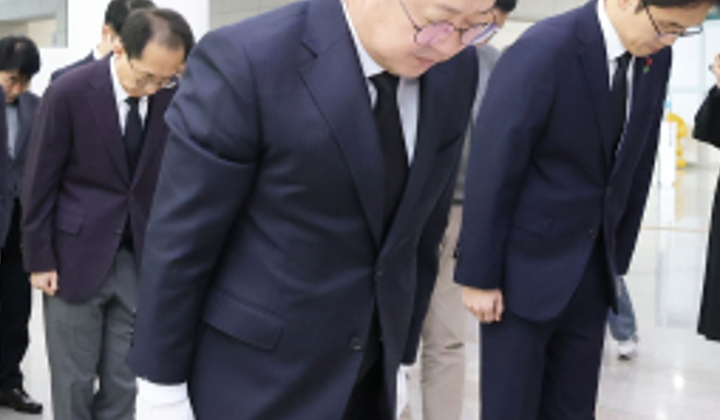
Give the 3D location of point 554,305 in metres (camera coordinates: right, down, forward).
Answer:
(0.48, 0.24, 2.94)

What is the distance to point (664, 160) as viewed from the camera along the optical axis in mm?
24720

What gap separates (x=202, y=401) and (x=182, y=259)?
26cm

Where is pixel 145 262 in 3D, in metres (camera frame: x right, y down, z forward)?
(-0.34, 0.08, 1.78)

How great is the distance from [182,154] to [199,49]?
0.57ft

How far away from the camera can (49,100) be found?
3351 mm

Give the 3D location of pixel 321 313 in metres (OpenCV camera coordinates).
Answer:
(-0.06, 0.16, 1.77)

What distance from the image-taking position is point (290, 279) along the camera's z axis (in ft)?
5.73

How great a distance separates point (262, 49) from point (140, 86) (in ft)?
5.51

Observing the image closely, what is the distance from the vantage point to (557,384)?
3104 mm

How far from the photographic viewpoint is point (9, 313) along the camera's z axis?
5325mm

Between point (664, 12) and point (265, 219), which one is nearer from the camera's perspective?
point (265, 219)

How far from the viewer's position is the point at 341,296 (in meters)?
1.77

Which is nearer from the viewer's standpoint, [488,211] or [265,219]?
[265,219]

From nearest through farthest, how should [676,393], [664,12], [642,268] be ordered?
[664,12] → [676,393] → [642,268]

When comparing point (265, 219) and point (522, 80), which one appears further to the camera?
point (522, 80)

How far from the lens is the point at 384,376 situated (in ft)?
6.18

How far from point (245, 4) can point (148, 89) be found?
17.3m

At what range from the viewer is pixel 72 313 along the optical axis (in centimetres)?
341

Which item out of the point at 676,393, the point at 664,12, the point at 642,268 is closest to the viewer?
the point at 664,12

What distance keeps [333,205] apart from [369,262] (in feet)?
0.40

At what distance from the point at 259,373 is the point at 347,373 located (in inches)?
5.5

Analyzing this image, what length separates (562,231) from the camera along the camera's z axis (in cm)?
295
